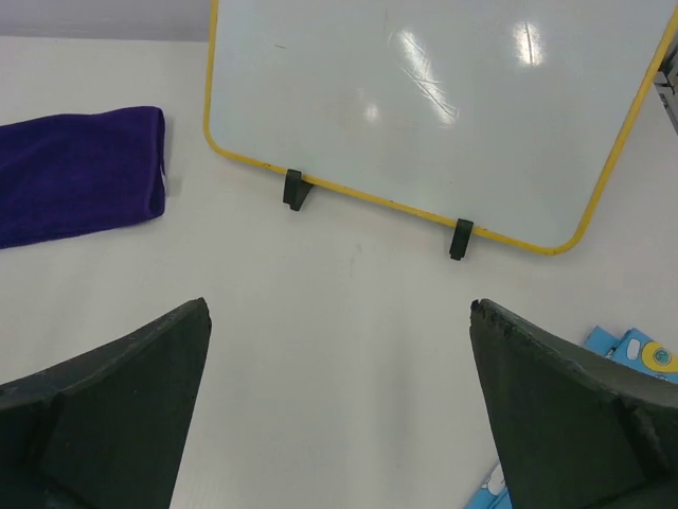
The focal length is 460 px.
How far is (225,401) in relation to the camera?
335mm

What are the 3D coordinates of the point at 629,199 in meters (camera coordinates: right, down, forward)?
(0.277, -0.052, 0.430)

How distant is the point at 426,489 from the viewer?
302mm

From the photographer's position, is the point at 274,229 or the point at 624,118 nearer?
the point at 624,118

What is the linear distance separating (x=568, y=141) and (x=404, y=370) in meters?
0.208

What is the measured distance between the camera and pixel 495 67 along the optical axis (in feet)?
1.097

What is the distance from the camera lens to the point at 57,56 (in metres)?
0.565

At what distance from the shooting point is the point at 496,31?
1.070 ft

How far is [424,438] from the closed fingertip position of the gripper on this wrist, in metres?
0.212

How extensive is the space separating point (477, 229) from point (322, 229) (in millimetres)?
135

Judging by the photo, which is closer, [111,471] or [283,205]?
[111,471]

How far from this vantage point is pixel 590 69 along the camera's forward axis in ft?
1.030

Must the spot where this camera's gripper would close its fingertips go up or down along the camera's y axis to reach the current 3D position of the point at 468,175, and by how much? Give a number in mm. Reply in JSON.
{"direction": "up", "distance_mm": 80}

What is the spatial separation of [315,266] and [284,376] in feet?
0.322

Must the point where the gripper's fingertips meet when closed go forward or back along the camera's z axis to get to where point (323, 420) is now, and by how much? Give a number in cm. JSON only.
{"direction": "forward", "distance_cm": 17.7}

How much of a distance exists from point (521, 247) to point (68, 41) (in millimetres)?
598

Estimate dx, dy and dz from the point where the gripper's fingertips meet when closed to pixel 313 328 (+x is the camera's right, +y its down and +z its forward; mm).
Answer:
(-20, 41, 215)

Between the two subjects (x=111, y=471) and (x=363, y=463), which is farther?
(x=363, y=463)

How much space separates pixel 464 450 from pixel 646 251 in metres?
0.245

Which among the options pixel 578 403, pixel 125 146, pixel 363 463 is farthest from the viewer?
pixel 125 146

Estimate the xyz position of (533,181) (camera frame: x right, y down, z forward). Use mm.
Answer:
(150, -56, 351)

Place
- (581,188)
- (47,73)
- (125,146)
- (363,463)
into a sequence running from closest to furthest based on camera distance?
(363,463)
(581,188)
(125,146)
(47,73)

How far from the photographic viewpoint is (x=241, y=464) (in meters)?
0.312

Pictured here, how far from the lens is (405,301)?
1.230 feet

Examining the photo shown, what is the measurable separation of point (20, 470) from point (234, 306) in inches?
12.40

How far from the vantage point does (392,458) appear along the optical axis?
12.30 inches

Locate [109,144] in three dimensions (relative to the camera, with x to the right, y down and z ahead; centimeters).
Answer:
(-23.0, -11.0, 45.9)
